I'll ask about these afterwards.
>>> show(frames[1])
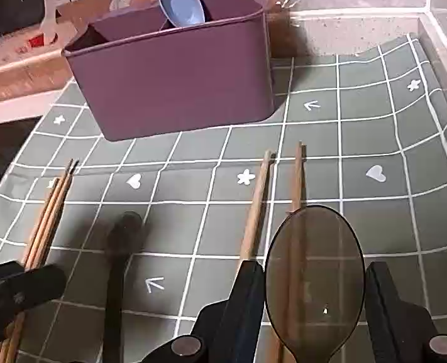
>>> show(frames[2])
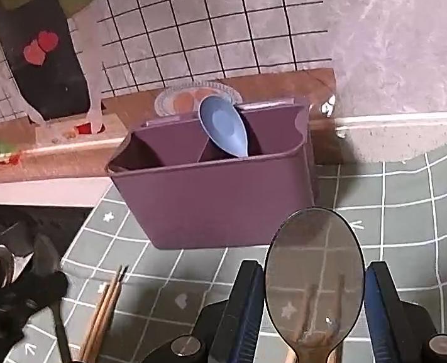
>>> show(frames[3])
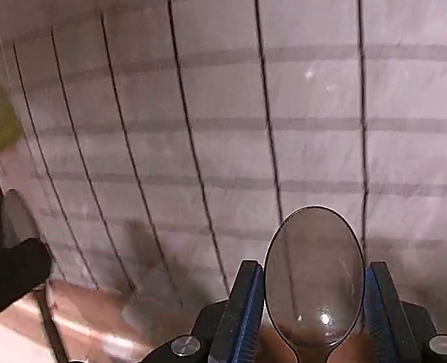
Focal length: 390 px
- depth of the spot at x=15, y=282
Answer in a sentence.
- The z-distance from the camera to the spot at x=15, y=282 is 0.138 meters.
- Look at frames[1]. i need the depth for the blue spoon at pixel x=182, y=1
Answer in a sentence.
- The blue spoon at pixel x=182, y=1 is at a depth of 0.341 meters.
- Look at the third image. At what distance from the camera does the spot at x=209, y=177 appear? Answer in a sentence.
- The spot at x=209, y=177 sits 0.195 meters from the camera.
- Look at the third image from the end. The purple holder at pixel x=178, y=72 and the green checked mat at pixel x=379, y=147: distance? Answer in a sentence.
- A string stretched from the purple holder at pixel x=178, y=72 to the green checked mat at pixel x=379, y=147 would measure 0.181 meters.
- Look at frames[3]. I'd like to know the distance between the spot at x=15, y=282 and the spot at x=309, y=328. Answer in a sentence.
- The real-world distance between the spot at x=15, y=282 and the spot at x=309, y=328 is approximately 0.116 meters.
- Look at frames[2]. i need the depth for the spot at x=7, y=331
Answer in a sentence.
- The spot at x=7, y=331 sits 0.159 meters from the camera.
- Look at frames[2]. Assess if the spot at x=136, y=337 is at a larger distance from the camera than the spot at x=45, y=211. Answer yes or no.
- no
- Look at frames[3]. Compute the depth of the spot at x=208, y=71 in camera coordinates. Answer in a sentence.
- The camera sees the spot at x=208, y=71 at a depth of 0.168 meters.
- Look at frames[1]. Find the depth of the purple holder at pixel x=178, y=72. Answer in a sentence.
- From the lens, the purple holder at pixel x=178, y=72 is about 0.326 meters away.
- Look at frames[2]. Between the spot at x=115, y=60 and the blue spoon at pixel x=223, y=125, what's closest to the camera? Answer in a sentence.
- Checking the spot at x=115, y=60 against the blue spoon at pixel x=223, y=125, the one with less depth is the blue spoon at pixel x=223, y=125.
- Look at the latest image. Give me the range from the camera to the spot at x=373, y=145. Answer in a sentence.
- The spot at x=373, y=145 has a depth from the camera of 0.153 meters.
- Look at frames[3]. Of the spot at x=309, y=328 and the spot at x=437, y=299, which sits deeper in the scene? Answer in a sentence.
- Comparing the spot at x=309, y=328 with the spot at x=437, y=299, the object at greater depth is the spot at x=437, y=299.
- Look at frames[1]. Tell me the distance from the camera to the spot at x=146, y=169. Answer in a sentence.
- The camera depth at the spot at x=146, y=169 is 0.343 meters.
